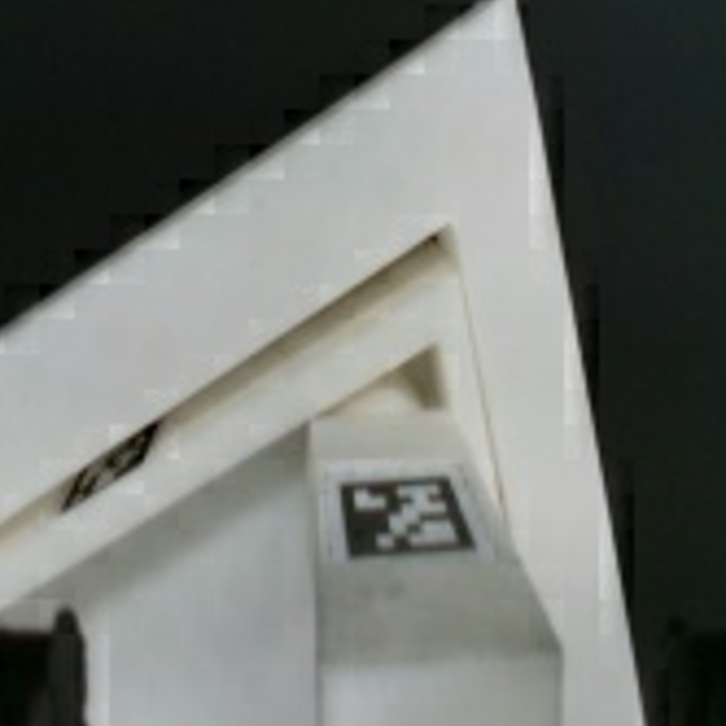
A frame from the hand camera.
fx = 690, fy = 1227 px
farther from lens, the spot at <308, 540> or the spot at <474, 260>:
The spot at <308, 540>.
the spot at <461, 273> camera distance:
142 mm.
depth of the spot at <286, 168>:
137 mm.
the spot at <395, 98> depth:
137 mm.
measured depth of the spot at <395, 404>:
150 mm.
lens-to-spot at <190, 343> distance:
140 mm.
